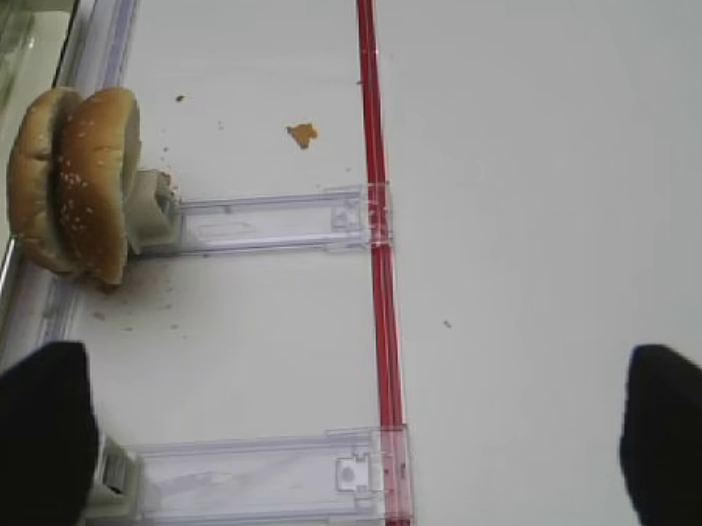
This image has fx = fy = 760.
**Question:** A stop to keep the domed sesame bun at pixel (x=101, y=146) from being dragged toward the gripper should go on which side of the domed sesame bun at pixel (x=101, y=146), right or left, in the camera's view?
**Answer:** right

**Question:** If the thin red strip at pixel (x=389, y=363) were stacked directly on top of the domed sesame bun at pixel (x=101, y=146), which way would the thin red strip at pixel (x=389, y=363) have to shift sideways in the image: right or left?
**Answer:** left

